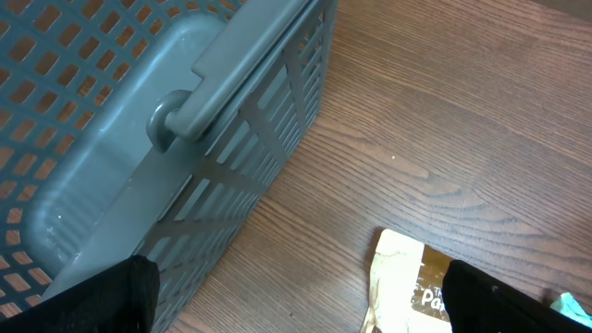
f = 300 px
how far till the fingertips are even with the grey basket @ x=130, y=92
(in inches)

About 12.6 in.

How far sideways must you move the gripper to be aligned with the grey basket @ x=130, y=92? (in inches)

Roughly 8.5 in left.

